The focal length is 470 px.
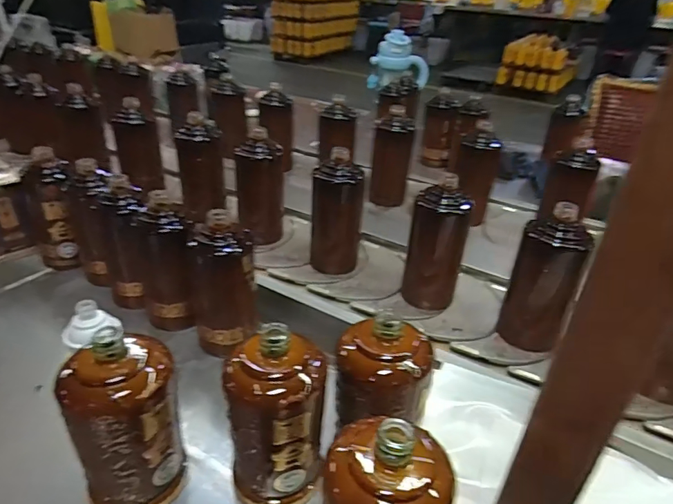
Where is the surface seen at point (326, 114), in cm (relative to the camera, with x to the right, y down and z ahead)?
(-2.0, -27.1, 92.6)

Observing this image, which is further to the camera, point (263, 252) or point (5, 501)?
point (263, 252)

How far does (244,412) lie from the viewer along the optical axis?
395mm

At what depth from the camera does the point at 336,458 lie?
331 mm

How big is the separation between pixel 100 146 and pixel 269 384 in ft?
2.649

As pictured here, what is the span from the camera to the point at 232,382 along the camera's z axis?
1.325ft

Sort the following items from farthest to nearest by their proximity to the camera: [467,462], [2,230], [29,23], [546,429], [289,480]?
[29,23] → [2,230] → [467,462] → [289,480] → [546,429]

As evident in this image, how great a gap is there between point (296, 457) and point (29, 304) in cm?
48.9

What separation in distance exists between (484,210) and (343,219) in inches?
12.86

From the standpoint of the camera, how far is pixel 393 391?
16.35 inches

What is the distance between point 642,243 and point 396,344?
25.7 centimetres

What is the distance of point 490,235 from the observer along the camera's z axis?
0.880 meters

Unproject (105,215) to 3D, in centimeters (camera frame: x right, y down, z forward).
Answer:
(-31.6, -5.1, 63.9)

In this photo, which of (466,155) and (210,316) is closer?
(210,316)

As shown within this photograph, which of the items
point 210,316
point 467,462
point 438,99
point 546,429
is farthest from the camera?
point 438,99

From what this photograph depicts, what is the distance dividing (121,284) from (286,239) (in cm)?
27.8

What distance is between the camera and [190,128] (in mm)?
804

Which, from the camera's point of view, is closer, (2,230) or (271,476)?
(271,476)

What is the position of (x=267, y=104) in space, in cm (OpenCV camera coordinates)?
(-15.2, -32.3, 102.4)

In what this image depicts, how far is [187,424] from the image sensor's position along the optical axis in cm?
53.1

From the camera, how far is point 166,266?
614 millimetres

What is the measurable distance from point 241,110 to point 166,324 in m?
0.610

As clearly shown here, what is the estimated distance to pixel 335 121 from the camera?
93.2 cm
